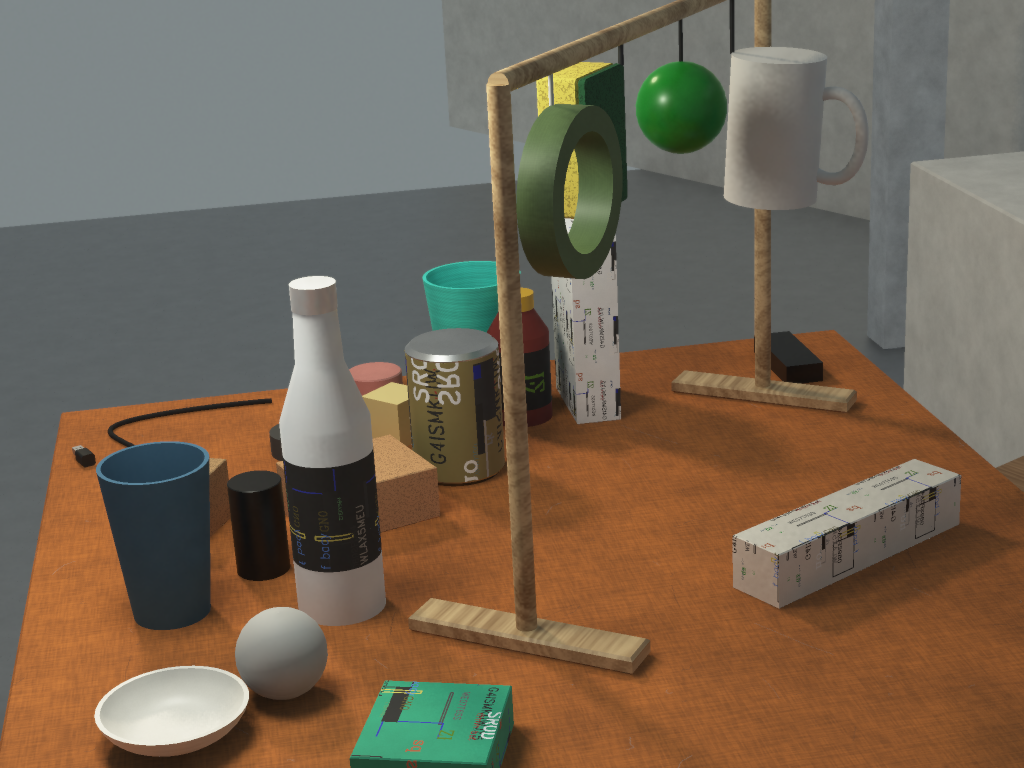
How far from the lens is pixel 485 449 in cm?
135.6

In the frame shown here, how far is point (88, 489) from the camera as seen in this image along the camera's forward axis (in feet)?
4.57

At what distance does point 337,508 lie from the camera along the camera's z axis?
3.686 ft

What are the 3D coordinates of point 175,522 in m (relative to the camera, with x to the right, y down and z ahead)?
(-0.221, 0.091, 1.128)

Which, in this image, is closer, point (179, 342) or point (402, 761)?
point (402, 761)

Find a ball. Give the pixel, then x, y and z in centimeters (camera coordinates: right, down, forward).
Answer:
(681, 107), at (12.1, -19.7, 122.4)

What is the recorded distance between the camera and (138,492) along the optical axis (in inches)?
43.81

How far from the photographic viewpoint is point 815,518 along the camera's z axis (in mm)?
1179

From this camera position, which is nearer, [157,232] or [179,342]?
[179,342]

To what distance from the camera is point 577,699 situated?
104.8 centimetres

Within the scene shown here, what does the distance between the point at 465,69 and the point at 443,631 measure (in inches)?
227.50

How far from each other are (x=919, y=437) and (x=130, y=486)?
25.71 inches

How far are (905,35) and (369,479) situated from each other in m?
3.05

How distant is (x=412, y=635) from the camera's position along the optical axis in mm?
1135

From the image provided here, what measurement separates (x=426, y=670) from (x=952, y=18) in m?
4.14

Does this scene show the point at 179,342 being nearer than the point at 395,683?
No

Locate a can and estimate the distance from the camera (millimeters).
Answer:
[456,404], 1335 millimeters

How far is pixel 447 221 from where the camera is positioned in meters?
5.50

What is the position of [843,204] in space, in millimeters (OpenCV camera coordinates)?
(1028, -557, 5335)
